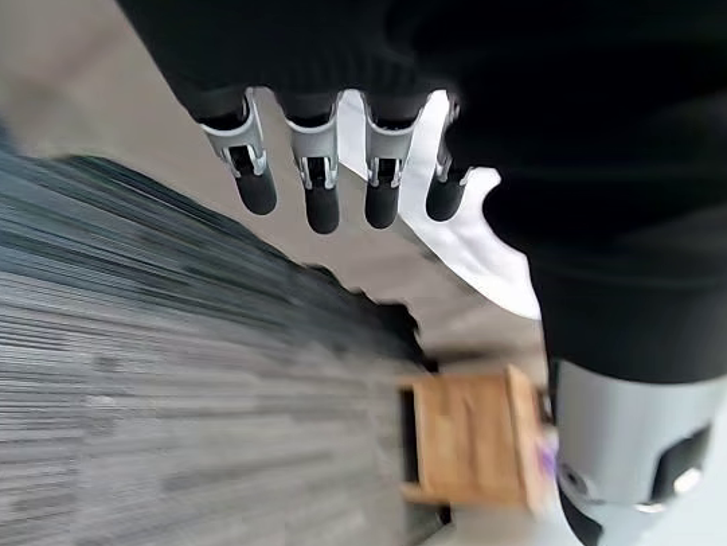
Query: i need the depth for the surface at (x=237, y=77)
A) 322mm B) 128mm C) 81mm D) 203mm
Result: C)
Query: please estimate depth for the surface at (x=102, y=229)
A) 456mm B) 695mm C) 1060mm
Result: B)
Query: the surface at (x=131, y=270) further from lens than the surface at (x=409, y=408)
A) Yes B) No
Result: B)
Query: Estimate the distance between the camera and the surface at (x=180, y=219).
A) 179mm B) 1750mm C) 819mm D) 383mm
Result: C)
